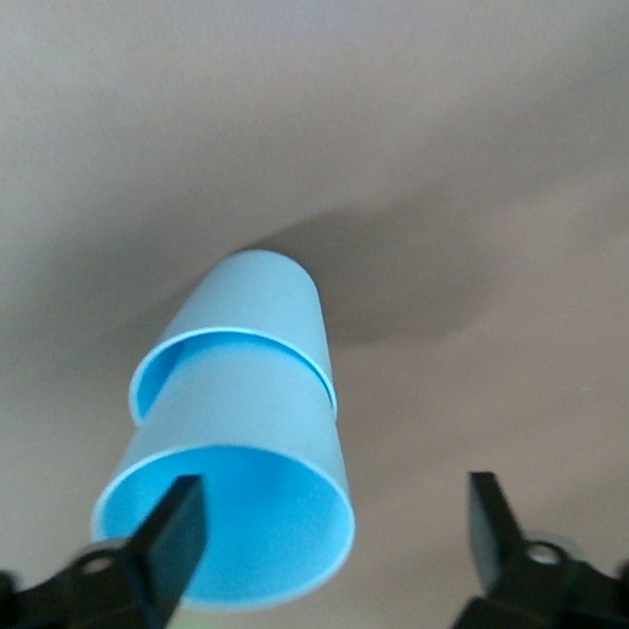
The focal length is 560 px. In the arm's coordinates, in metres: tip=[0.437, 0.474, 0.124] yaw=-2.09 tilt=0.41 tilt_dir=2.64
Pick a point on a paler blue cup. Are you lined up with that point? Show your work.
Paler blue cup: pixel (234, 403)
Going straight down, the gripper lands at: (340, 477)
Offset right in the image ≈ -0.031 m
Offset up in the image ≈ 0.020 m
Image right, in the arm's axes = (cos(yaw), sin(yaw)) = (cos(-2.09), sin(-2.09)) = (-0.496, -0.868)
Image up, in the arm's axes = (-sin(yaw), cos(yaw)) = (0.868, -0.496)
Move = offset right × image right + offset up × image up = -0.031 × (-0.496, -0.868) + 0.020 × (0.868, -0.496) = (0.033, 0.017) m
Target = tip + move = (0.437, 0.474) + (0.033, 0.017) = (0.470, 0.491) m
Length of the move = √(0.033² + 0.017²) = 0.037 m
Lined up (within 0.02 m)? 0.037 ≥ 0.02, so no
